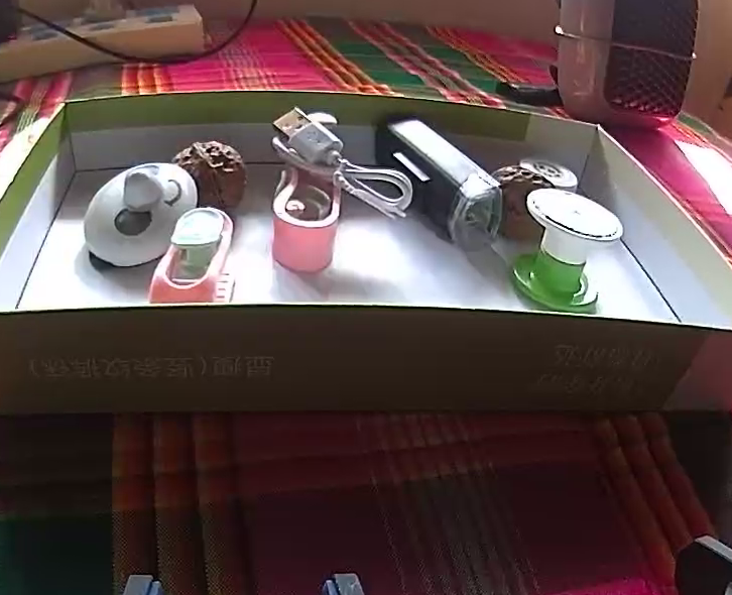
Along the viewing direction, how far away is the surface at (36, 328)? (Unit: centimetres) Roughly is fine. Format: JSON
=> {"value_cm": 13}
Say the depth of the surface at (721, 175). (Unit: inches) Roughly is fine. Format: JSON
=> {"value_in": 15}
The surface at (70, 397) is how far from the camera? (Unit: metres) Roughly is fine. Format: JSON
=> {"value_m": 0.14}
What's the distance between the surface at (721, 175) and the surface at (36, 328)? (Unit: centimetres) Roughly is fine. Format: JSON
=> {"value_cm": 43}
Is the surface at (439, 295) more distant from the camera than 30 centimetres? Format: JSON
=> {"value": false}
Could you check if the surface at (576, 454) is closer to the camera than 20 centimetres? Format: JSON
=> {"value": true}
